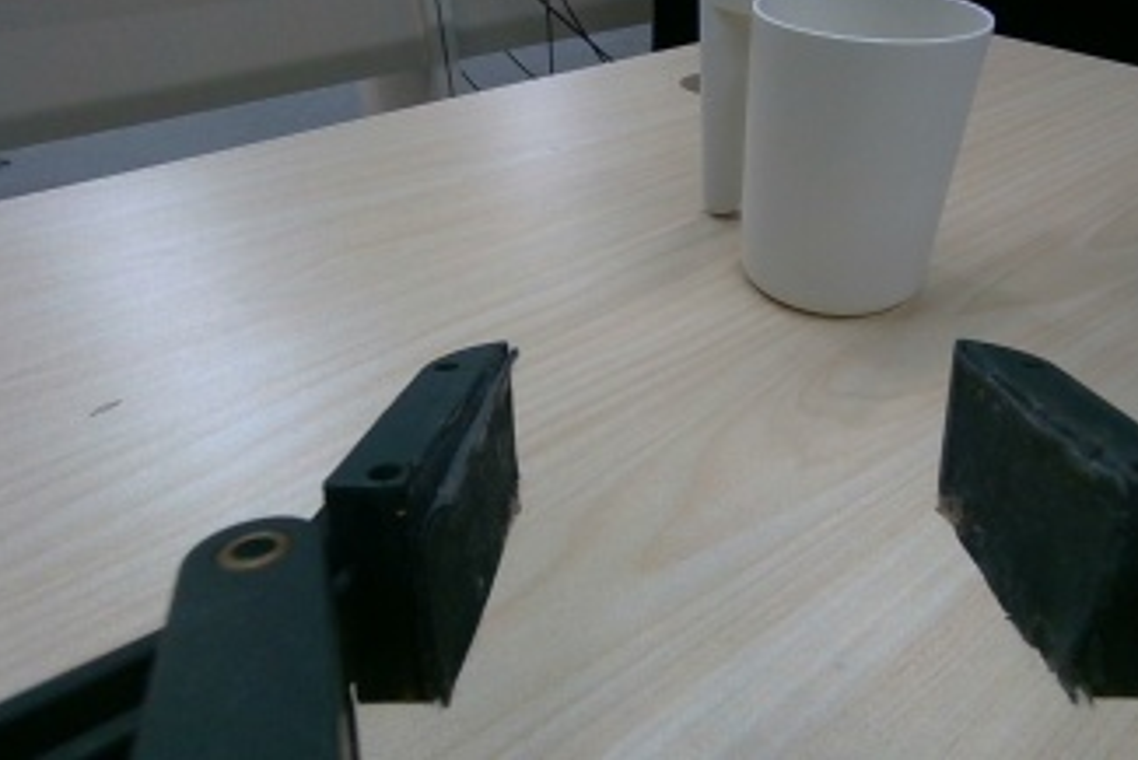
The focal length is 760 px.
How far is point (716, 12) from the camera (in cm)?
28.5
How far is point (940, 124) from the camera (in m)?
0.235
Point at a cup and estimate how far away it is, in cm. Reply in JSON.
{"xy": [866, 50], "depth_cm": 21.4}
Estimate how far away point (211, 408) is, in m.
0.234
